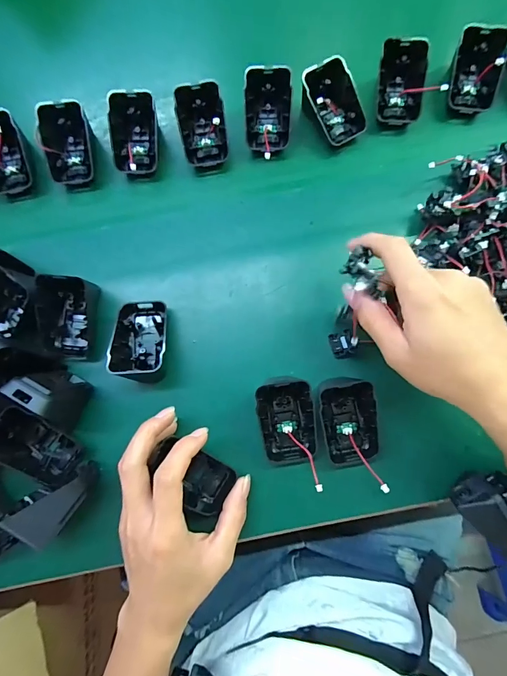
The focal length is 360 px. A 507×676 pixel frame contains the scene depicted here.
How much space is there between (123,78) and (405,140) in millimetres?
544

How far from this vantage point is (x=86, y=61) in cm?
58.7

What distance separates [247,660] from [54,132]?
51.3 centimetres

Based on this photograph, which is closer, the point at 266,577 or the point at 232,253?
the point at 232,253

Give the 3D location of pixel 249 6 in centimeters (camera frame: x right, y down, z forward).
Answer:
(-0.8, -61.8, 67.4)

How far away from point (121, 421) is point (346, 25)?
861 millimetres

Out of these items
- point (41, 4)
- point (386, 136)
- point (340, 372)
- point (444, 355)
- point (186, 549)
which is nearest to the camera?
point (444, 355)

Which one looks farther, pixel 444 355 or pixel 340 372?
pixel 340 372

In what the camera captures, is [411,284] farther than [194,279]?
No

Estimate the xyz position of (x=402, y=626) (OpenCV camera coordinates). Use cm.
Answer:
(14.1, 27.4, 34.3)

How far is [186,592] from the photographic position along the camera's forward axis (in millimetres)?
259

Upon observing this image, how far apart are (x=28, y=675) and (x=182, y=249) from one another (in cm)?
43.5

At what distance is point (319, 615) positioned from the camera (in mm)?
346

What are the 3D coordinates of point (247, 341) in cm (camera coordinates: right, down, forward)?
(-0.6, 0.3, 32.7)

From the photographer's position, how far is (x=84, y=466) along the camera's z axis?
31.2cm

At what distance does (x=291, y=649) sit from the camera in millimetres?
317

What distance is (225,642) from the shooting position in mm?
365

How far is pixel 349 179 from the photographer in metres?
0.352

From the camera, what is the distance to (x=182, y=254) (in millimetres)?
334

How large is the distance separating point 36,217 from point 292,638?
46.5 centimetres

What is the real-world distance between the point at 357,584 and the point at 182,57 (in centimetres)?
87.7

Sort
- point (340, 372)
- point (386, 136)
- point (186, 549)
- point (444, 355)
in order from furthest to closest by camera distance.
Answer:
point (386, 136) > point (340, 372) > point (186, 549) > point (444, 355)

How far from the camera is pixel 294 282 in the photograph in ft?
1.077
